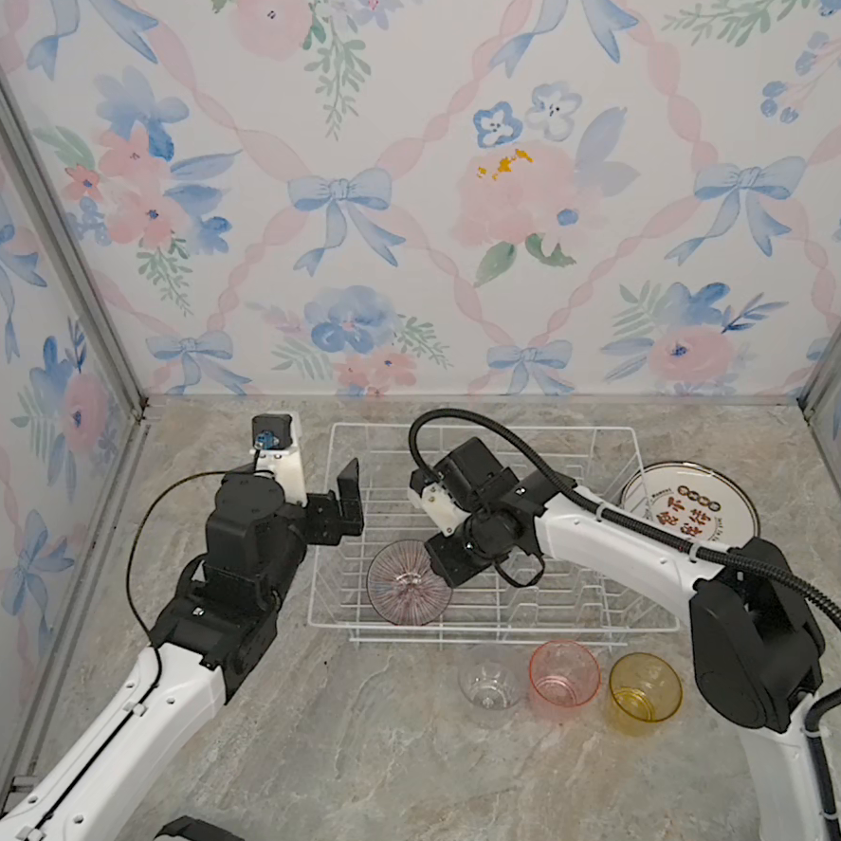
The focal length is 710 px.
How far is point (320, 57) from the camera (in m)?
0.847
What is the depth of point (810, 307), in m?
1.117
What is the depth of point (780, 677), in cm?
54.9
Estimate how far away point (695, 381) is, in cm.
125.1
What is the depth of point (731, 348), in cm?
118.6
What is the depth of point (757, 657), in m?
0.538
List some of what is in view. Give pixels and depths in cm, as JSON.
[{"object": "pink glass cup", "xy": [562, 683], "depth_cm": 90.6}]
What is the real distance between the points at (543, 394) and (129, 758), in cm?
94.5
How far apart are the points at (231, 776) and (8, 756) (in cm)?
30.9
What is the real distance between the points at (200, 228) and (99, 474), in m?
0.436
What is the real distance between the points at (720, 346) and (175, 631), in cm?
98.1
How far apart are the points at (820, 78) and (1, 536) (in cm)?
117.2
